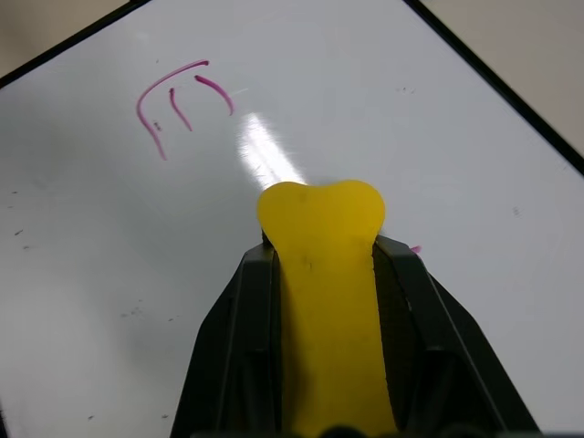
Say how far the spot at [294, 395] is from the small yellow rectangular eraser @ [320, 274].
=> ~1.1 inches.
the spot at [294, 395] further than 2 inches from cam
Answer yes or no.
=> Yes.
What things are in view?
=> A yellow object between black gripper fingers, and a white board with black edges and pink marker strokes.
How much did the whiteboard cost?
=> Can't tell from the photo.
farther from camera: the spot at [79, 401] or the small yellow rectangular eraser @ [320, 274]?
=> The spot at [79, 401].
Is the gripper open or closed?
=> Closed around an object.
